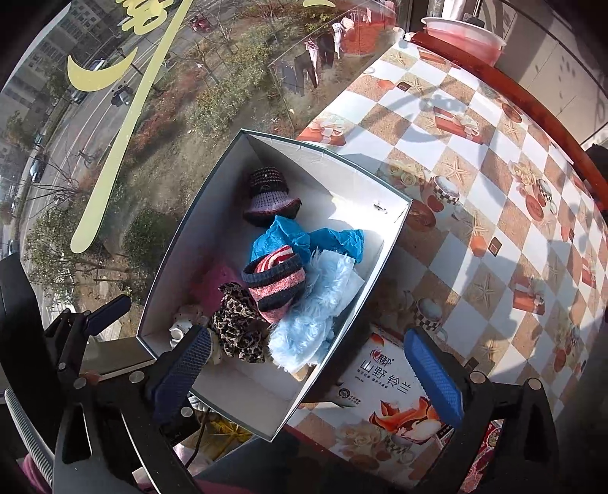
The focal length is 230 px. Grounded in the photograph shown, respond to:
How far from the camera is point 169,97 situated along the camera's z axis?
125.6 cm

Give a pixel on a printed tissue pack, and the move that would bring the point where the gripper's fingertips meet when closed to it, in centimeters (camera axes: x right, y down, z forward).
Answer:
[387, 395], offset (8.4, 10.7, 7.9)

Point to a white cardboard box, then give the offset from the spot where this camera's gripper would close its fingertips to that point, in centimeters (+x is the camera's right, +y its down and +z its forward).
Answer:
(159, 274), offset (-16.6, -2.0, 9.6)

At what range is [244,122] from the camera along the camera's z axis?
1.084m

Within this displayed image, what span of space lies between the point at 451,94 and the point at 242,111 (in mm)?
1154

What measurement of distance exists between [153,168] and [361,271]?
1470 millimetres

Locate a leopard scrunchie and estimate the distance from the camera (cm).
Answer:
[238,326], 23.3 cm

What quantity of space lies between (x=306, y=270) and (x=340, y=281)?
0.037 meters

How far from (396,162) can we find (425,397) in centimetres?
30.6

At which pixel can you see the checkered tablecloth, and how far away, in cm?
(474, 182), 27.6 cm

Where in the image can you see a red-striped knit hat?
(275, 279)

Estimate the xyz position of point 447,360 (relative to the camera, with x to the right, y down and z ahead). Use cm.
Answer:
(5.5, 4.0, 7.4)

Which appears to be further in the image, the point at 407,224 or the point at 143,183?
the point at 143,183

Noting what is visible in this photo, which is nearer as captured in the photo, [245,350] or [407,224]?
[245,350]

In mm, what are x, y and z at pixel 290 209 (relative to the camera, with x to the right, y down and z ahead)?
(-20, -61, 277)

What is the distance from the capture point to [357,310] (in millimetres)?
197

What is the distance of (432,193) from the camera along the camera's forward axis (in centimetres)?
28.7

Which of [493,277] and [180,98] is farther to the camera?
[180,98]

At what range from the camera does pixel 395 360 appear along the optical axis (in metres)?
0.213

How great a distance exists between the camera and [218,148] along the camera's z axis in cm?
109.2

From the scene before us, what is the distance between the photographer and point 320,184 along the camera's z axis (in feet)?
0.964

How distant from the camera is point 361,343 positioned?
0.225 metres

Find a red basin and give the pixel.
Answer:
(461, 36)
